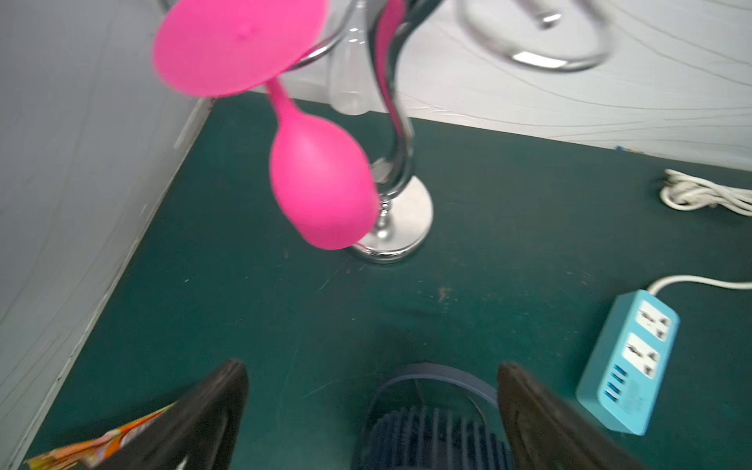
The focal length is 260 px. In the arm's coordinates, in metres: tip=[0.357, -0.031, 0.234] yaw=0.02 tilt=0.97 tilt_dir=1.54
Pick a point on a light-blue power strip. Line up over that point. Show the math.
Light-blue power strip: at (622, 376)
Where the gripper would land: (359, 381)
Offset right in the picture ≈ 0.290 m
Offset up in the picture ≈ 0.003 m
Picture right, in the arm's axes = (cos(yaw), sin(yaw)) = (cos(0.02), sin(0.02)) = (1.000, 0.020)
Picture up, in the arm's axes = (-sin(yaw), cos(yaw)) = (-0.020, 1.000)
Move = offset right × picture right + offset up × picture up = 0.290 × (1.000, 0.020) + 0.003 × (-0.020, 1.000) = (0.290, 0.009) m
Target = tip + move = (0.357, -0.031) + (0.290, 0.009) = (0.647, -0.022) m
Distance to move = √(0.290² + 0.009²) = 0.290 m
Lined up already (within 0.02 m)? 0.290 ≥ 0.02, so no
